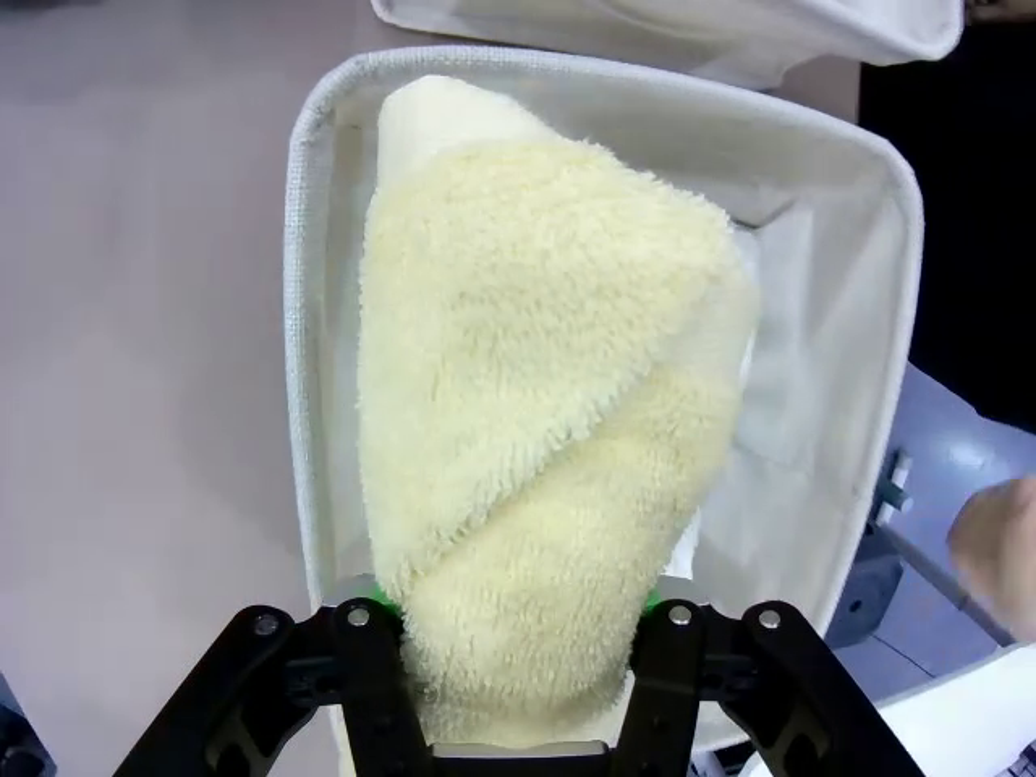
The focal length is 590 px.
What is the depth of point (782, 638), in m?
0.093
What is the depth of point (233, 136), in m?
0.234
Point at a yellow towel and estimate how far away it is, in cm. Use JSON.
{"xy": [551, 439], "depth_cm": 9.6}
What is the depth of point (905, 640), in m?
1.496
